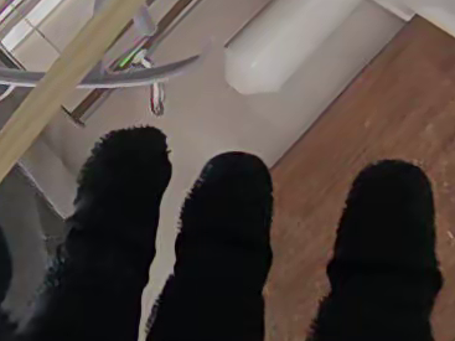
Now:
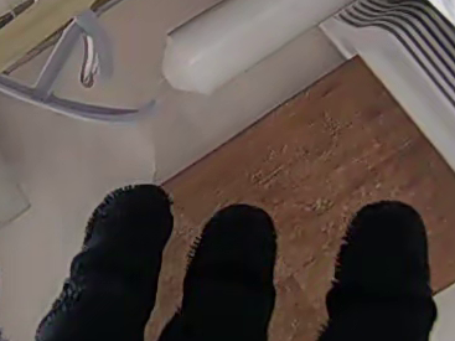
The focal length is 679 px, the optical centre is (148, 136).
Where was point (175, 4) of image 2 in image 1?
[225, 17]
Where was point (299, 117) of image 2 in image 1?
[374, 88]
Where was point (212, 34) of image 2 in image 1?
[268, 33]
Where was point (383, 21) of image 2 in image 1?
out of view
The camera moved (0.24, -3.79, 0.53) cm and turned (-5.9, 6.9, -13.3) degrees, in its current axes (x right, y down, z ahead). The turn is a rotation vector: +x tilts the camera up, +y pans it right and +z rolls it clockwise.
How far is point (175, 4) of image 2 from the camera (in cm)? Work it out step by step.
In image 1: (225, 17)
Lens distortion: small
Without the rotation = (225, 17) rotated by (5.9, -6.9, 13.3) degrees = (178, -43)
Shift in y = -43 − 4 = -47 px
Pixels from centre = -43 − 136 = -179 px
Depth = (focal length × move down − pixels from centre × move ahead) ÷ shift = (679 × (-3.79) − (-179) × 0.53) ÷ (-47) = (-2573.41 − (-94.87)) ÷ (-47) = -2478.54 ÷ (-47) = 52.7 cm
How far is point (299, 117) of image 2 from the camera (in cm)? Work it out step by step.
In image 1: (374, 88)
Lens distortion: small
Without the rotation = (374, 88) rotated by (5.9, -6.9, 13.3) degrees = (301, 63)
Shift in y = 63 − 117 = -54 px
Pixels from centre = 63 − 136 = -73 px
Depth = (focal length × move down − pixels from centre × move ahead) ÷ shift = (679 × (-3.79) − (-73) × 0.53) ÷ (-54) = (-2573.41 − (-38.69)) ÷ (-54) = -2534.72 ÷ (-54) = 46.9 cm
